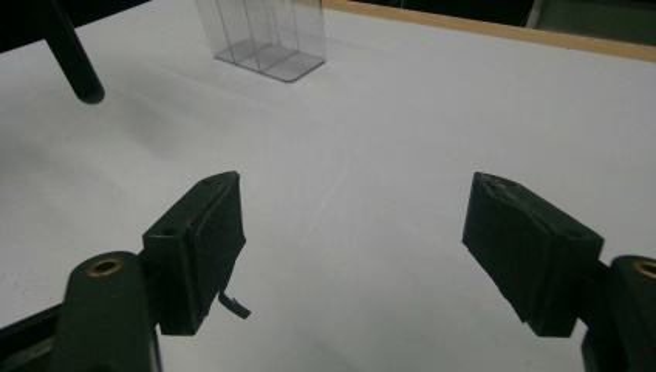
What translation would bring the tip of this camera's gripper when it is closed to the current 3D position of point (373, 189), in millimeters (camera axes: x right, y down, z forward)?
(21, -4, 105)

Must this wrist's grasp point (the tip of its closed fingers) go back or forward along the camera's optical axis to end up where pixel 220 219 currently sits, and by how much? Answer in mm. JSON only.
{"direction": "back", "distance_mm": 30}

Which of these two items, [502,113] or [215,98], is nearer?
[502,113]

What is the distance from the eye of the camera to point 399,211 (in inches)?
8.00

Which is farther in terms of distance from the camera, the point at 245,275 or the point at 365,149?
the point at 365,149

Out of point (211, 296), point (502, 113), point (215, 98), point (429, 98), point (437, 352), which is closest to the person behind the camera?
point (211, 296)

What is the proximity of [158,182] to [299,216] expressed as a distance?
0.363 ft

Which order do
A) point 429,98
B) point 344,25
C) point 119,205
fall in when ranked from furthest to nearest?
point 344,25 → point 429,98 → point 119,205

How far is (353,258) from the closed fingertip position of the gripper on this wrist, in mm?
78

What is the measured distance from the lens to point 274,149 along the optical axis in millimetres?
255

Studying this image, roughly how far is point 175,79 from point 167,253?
335 millimetres

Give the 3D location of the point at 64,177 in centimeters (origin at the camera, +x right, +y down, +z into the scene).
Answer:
(-19.9, -0.6, 25.2)

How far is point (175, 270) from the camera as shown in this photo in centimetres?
6.8

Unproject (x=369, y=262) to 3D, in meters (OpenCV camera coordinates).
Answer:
(0.022, 0.041, 0.180)

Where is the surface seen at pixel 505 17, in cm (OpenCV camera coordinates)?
(80.8, -76.3, 151.7)

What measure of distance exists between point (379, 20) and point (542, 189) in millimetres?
310

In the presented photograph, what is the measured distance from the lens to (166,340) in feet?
0.520

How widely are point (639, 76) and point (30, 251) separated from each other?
1.542 ft

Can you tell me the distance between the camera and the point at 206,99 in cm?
31.5

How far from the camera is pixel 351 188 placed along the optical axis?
220mm

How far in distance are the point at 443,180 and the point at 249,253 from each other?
0.129 meters

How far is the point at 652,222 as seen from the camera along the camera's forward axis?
18.1 cm

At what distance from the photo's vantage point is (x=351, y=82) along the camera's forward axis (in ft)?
1.042

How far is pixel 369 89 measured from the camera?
30.6 cm

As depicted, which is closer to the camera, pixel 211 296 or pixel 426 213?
pixel 211 296

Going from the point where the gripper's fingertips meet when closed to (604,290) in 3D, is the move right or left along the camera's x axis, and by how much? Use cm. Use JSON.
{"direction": "right", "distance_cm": 4.3}

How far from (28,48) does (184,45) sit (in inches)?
8.55
